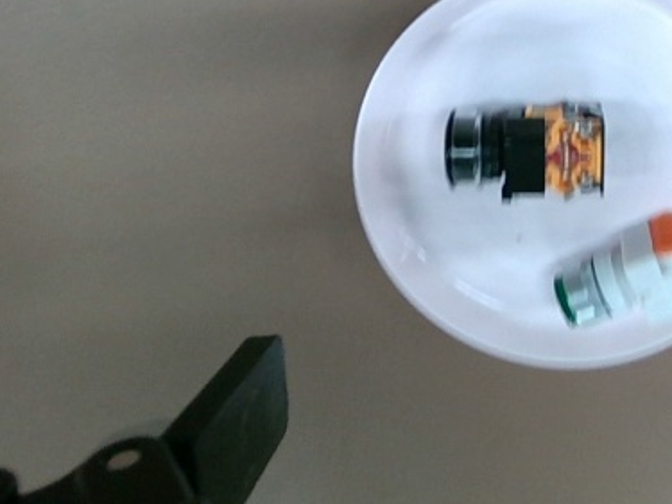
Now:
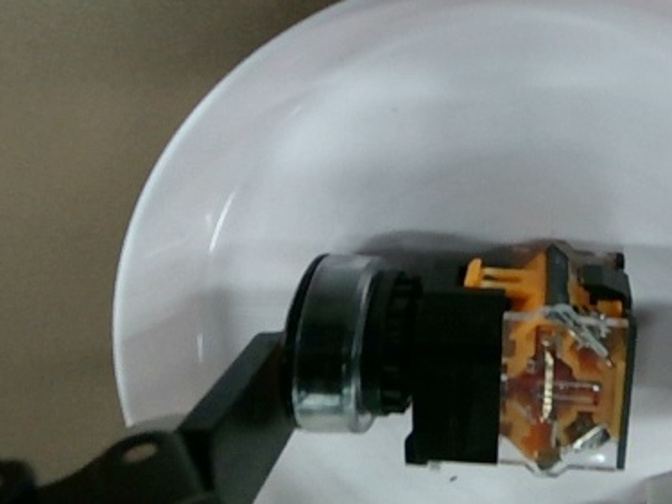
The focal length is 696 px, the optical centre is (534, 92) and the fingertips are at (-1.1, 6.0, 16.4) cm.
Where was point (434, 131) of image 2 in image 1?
[506, 47]
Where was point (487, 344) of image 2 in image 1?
[537, 138]
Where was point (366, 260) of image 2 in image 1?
[477, 110]
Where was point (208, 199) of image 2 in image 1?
[399, 87]
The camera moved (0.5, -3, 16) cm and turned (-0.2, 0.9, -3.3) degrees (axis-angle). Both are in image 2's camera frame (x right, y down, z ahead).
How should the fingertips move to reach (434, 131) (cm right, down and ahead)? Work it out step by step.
In image 1: (506, 47)
Lens distortion: small
Corrected for the turn = (506, 47) rotated by (0.2, -0.9, 3.3) degrees = (498, 43)
Disparity in y = 43 - 131 = -88 px
Pixels from centre = 43 - 92 = -49 px
Depth = (focal length · move down - pixels from centre · move ahead) / disparity = (696 · (-3) - (-49) · 16) / (-88) = (-2088 - (-784)) / (-88) = -1304 / (-88) = 14.8 cm
Right of the camera = (x - centre x) · depth / focal length = (434 - 534) · 14.8 / 696 = -2.1 cm
Down from the camera = (y - centre y) · depth / focal length = (131 - 92) · 14.8 / 696 = 0.8 cm
Offset = (right, down, depth) - fingertips = (-2.1, 0.8, 14.8) - (-1.1, 6.0, 16.4) = (-1.0, -5.2, -1.6) cm
Between the fingers? no
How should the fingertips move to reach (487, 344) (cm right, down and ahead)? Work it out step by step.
In image 1: (537, 138)
Lens distortion: small
Corrected for the turn = (537, 138) rotated by (0.2, -0.9, 3.3) degrees = (523, 135)
Disparity in y = 135 - 344 = -209 px
Pixels from centre = 135 - 92 = 43 px
Depth = (focal length · move down - pixels from centre · move ahead) / disparity = (696 · (-3) - 43 · 16) / (-209) = (-2088 - 688) / (-209) = -2776 / (-209) = 13.3 cm
Right of the camera = (x - centre x) · depth / focal length = (487 - 534) · 13.3 / 696 = -0.9 cm
Down from the camera = (y - centre y) · depth / focal length = (344 - 92) · 13.3 / 696 = 4.8 cm
Offset = (right, down, depth) - fingertips = (-0.9, 4.8, 13.3) - (-1.1, 6.0, 16.4) = (0.2, -1.2, -3.1) cm
Between the fingers? maybe
